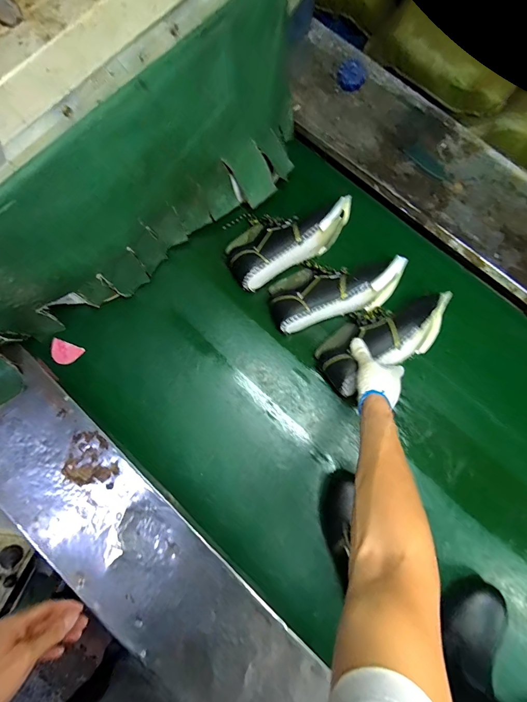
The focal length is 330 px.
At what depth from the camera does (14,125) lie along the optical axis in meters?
0.41

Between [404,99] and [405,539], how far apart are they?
88.7 cm

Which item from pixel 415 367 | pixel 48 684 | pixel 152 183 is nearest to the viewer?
pixel 152 183

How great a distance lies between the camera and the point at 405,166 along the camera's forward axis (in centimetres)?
73.9

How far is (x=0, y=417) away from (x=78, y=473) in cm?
19.4

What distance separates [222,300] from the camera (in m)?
0.76

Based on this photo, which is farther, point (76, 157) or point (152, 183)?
point (152, 183)

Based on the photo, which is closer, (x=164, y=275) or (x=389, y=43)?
(x=164, y=275)

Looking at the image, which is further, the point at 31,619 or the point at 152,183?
the point at 152,183

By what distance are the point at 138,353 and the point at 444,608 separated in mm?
784

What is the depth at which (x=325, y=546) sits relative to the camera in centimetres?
62.1

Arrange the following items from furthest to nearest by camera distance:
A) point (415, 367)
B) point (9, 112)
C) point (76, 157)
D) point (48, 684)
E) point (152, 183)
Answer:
point (48, 684)
point (415, 367)
point (152, 183)
point (76, 157)
point (9, 112)

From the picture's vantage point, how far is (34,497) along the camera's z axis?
63.1 centimetres

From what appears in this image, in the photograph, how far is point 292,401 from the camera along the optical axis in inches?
27.73

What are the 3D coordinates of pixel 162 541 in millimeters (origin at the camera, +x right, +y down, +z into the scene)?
(-186, 350, 613)

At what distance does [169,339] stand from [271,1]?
63.5cm

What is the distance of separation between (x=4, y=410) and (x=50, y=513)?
219mm

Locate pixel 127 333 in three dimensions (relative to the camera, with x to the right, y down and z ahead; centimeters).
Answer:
(-31.4, -4.1, 77.0)

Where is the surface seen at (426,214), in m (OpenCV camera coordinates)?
(0.353, -0.295, 0.723)

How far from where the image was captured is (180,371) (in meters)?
0.74

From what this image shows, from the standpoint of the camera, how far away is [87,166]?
509 millimetres

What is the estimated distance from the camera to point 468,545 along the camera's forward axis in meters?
0.64

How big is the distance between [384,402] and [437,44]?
4.658 ft
